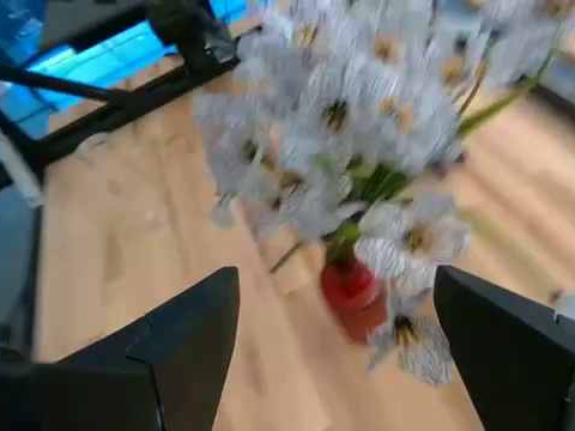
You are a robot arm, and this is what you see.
How far forward must the end effector still travel before its fingertips draw even with the red vase?
1) 18.9 cm
2) 29.7 cm
1) 18.9 cm
If I want the fingers aimed exactly at the red vase, how do I shift them without going forward?
1) 2.9 cm right and 11.7 cm up
2) 2.9 cm right and 11.7 cm down
3) 2.9 cm left and 11.7 cm down
4) 2.9 cm left and 11.7 cm up
2) 2.9 cm right and 11.7 cm down
